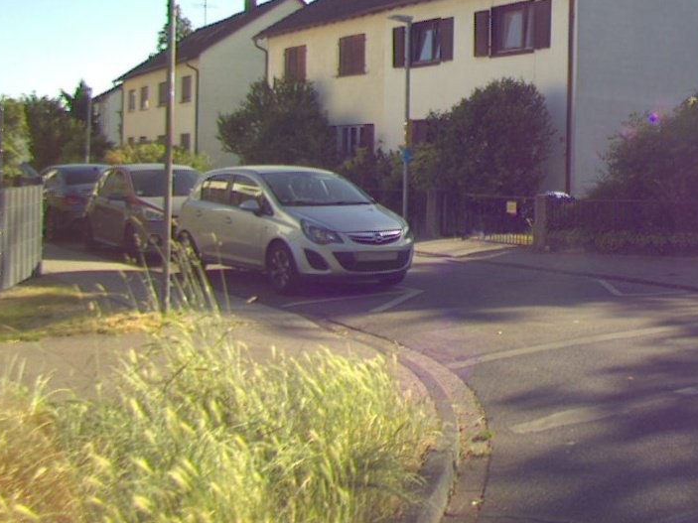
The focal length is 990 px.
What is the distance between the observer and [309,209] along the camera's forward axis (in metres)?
12.0

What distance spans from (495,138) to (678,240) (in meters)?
6.74

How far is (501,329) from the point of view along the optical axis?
29.5ft

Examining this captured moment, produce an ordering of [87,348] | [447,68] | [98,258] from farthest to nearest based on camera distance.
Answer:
1. [447,68]
2. [98,258]
3. [87,348]

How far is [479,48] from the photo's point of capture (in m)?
26.0

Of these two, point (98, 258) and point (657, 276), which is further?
point (98, 258)

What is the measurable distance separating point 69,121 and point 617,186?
2207 inches

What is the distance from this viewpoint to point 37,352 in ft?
25.4

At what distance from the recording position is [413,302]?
1097cm

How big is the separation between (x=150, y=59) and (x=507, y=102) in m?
42.7

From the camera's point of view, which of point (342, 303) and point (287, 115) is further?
point (287, 115)

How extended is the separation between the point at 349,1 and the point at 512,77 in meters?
11.8

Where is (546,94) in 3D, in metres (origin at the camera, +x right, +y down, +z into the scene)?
(4.83, -3.92, 23.63)

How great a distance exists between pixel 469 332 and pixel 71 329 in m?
3.26

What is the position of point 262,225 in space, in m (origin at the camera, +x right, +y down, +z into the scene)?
(-0.99, -0.43, 12.28)

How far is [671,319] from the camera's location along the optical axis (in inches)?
369

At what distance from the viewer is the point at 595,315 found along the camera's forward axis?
968 centimetres

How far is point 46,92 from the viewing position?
66.5 meters

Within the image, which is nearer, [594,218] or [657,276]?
[657,276]

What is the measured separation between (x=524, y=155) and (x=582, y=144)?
1647 millimetres

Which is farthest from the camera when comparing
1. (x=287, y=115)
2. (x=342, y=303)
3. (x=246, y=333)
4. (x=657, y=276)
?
(x=287, y=115)

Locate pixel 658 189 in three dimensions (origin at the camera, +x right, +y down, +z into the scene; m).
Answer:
(5.43, -1.18, 16.71)

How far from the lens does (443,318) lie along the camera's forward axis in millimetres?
9645
